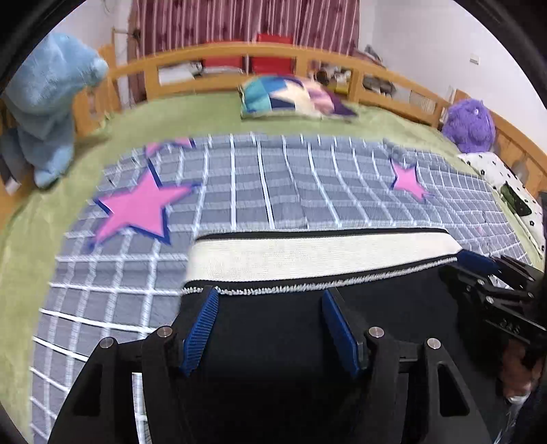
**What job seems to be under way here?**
Handling or folding a piece of clothing.

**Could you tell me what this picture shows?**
Two dark grippers hold a black cloth item with a white band above a bed covered with a checked, star-patterned blanket, with plush toys and a colourful pillow around it.

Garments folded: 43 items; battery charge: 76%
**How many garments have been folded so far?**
So far, 43 items have been folded.

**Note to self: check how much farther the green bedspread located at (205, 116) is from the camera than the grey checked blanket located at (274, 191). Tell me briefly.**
247 millimeters.

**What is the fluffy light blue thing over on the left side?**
It looks like a big plush toy.

